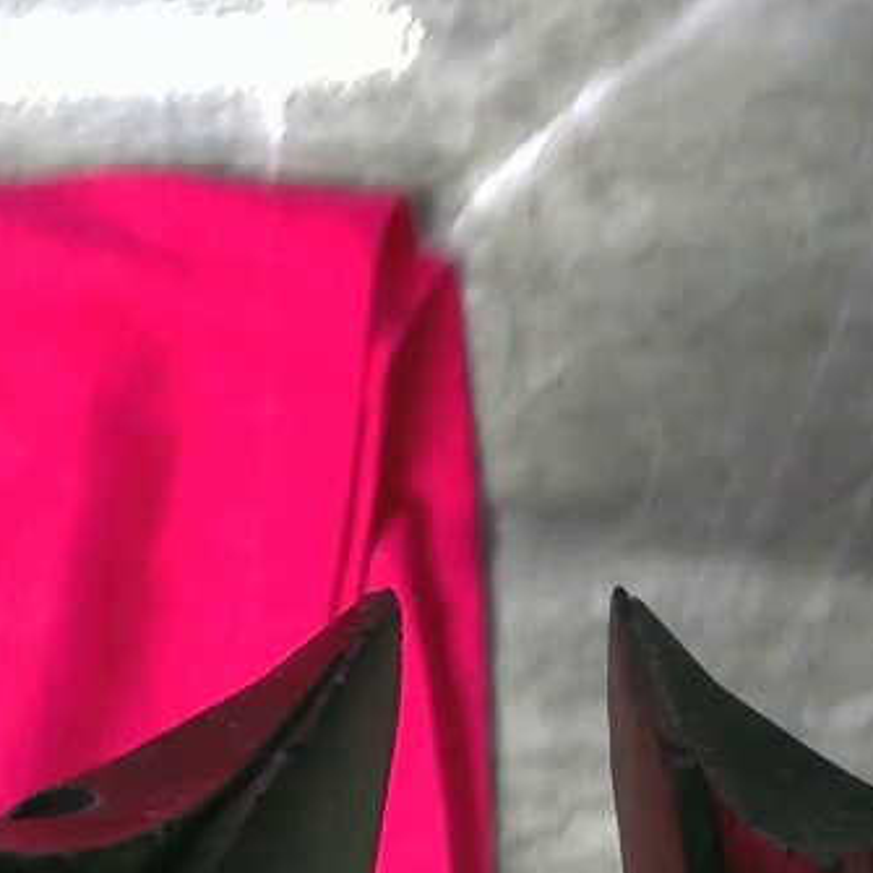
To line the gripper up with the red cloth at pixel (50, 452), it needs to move 7.4 cm to the left.
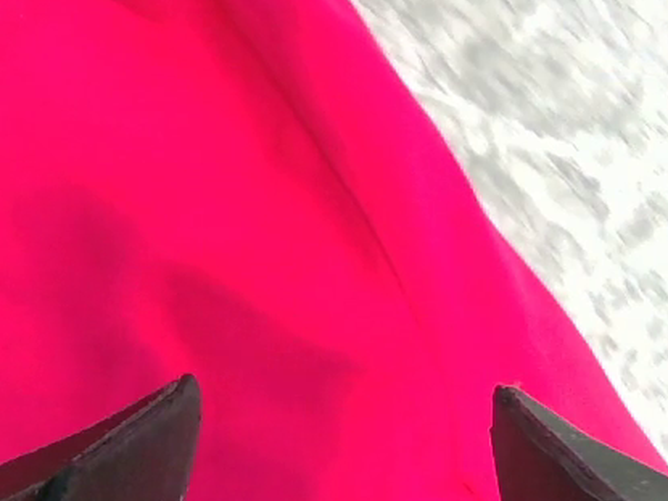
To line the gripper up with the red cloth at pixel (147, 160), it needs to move 6.1 cm to the left.
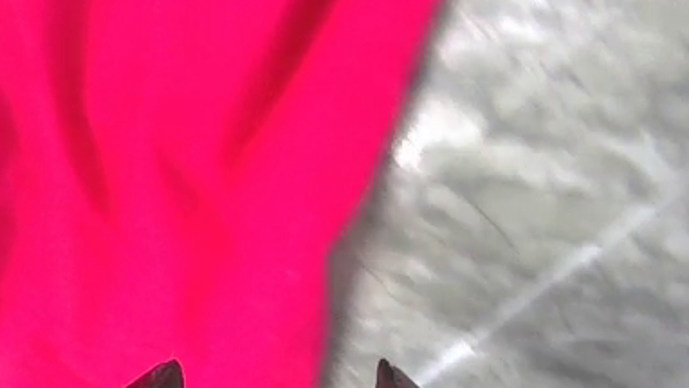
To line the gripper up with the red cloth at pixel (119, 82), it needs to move 4.5 cm to the left.
